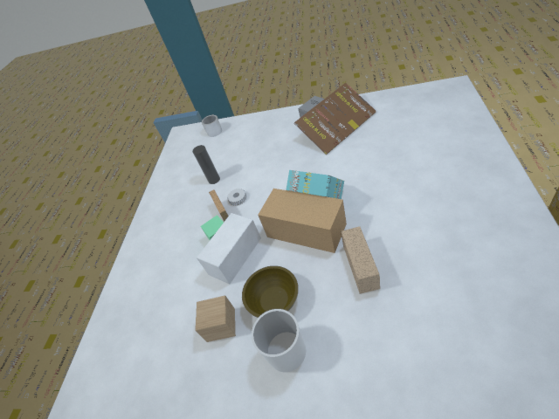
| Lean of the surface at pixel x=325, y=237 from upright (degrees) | 0 |
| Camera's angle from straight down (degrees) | 44 |
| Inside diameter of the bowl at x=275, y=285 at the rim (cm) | 7 |
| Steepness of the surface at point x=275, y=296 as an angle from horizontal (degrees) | 0 |
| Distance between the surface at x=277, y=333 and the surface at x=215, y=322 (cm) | 8 |
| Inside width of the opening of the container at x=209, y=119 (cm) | 3 |
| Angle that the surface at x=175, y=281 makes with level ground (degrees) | 0 |
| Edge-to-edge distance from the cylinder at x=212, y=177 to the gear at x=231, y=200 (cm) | 6 |
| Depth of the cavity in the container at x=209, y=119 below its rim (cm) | 3 |
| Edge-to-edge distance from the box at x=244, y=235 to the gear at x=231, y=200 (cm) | 6 |
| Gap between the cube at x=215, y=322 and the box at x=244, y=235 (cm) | 4 |
